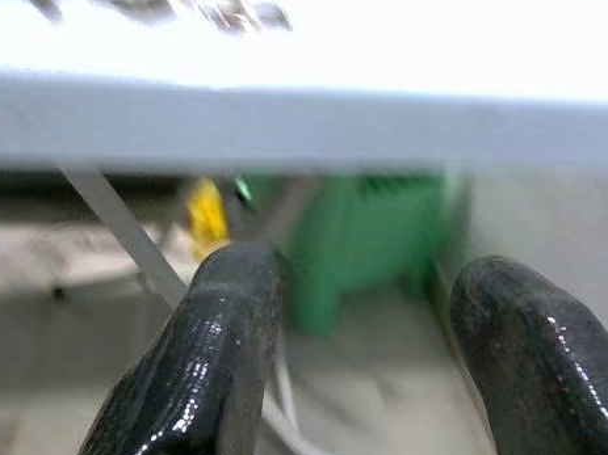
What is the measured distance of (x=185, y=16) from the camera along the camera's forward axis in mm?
256

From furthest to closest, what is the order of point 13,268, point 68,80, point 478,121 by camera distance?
1. point 13,268
2. point 478,121
3. point 68,80

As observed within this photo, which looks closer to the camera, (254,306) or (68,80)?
(254,306)

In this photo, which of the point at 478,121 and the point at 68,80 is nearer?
the point at 68,80

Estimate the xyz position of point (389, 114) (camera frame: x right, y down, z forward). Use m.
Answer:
(0.036, -0.047, 0.219)

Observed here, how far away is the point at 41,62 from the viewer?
0.195m

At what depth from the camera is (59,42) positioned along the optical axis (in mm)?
213

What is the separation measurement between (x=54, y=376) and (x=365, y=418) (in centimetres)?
54.2

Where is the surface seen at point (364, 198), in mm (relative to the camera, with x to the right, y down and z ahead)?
(104, -49, 910)

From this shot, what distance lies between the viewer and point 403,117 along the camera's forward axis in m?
0.221

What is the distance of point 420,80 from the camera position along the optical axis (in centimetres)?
21.7

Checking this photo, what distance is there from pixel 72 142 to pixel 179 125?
0.040 metres

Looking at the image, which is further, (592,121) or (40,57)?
(592,121)

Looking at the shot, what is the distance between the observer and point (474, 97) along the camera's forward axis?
0.218 meters

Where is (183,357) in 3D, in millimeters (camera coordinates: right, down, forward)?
(-14, 15, 63)

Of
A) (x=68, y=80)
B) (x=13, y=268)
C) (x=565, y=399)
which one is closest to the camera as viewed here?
(x=565, y=399)

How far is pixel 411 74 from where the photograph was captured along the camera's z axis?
223mm

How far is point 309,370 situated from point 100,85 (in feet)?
2.762

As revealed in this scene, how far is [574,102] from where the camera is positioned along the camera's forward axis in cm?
23.0

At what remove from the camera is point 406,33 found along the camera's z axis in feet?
0.894

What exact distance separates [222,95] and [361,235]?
0.767m

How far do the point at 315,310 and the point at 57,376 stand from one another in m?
0.468

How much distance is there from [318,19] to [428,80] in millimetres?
87
